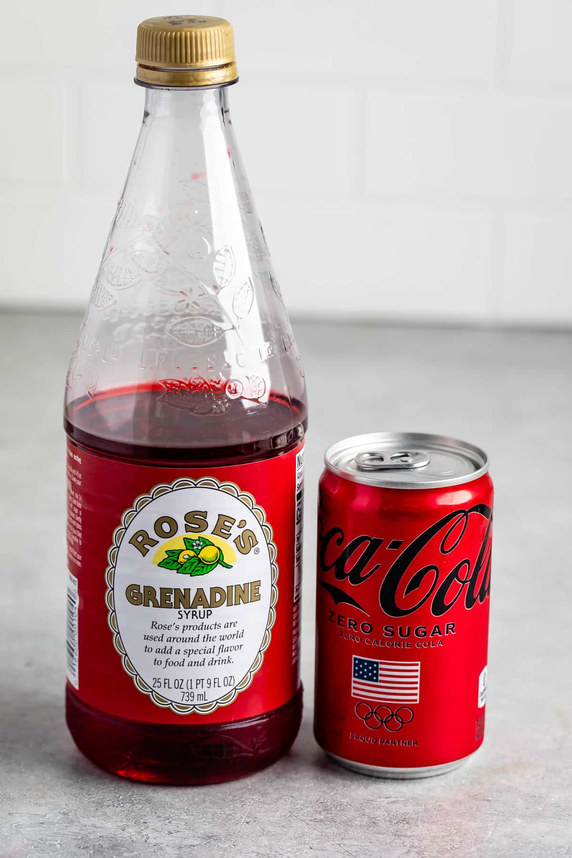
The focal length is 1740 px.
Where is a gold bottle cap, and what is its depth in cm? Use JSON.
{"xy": [185, 51], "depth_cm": 53.0}
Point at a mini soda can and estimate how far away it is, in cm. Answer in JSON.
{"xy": [401, 602], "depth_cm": 56.8}
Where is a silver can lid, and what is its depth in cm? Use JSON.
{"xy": [406, 461], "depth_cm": 58.4}
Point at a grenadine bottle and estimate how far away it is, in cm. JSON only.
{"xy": [183, 450], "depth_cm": 55.2}
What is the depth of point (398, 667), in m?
0.57
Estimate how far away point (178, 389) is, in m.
0.58
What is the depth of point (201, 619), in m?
0.56
